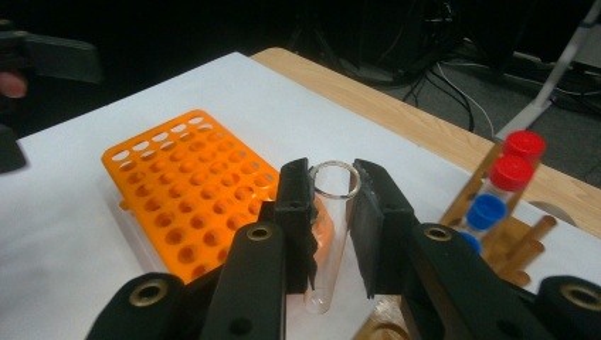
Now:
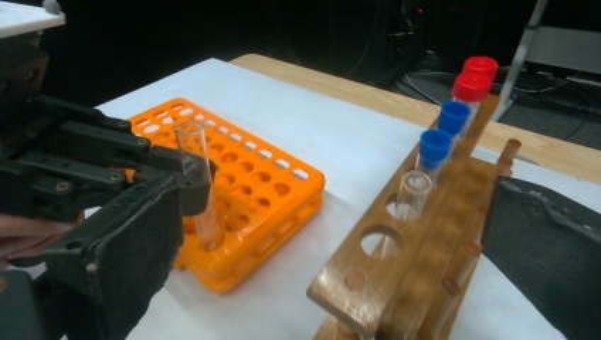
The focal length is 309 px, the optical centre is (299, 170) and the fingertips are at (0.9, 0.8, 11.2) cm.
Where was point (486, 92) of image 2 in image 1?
[526, 183]
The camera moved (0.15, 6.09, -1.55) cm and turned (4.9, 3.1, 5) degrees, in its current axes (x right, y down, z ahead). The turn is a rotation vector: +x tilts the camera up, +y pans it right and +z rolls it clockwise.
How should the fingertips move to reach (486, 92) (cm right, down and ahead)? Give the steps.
Same point in image 1: (526, 183)
Lens distortion: small
With the camera's turn undone = (526, 183) rotated by (-4.9, -3.1, -5) degrees = (504, 190)
Disparity in y = 190 - 92 = 98 px
Pixels from centre = 190 - 170 = 20 px
Depth = (focal length * move down - pixels from centre * move ahead) / disparity = (309 * 6.09 - 20 * (-1.55)) / 98 = (1881.81 - (-31)) / 98 = 1912.81 / 98 = 19.5 cm
Right of the camera ~ 12.0 cm
Down from the camera ~ -5.0 cm
From the fingertips = (right, down, depth) - fingertips = (12.0, -5.0, 19.5) - (0.9, 0.8, 11.2) = (11.1, -5.8, 8.3) cm
Would the fingertips close on that exact spot? no
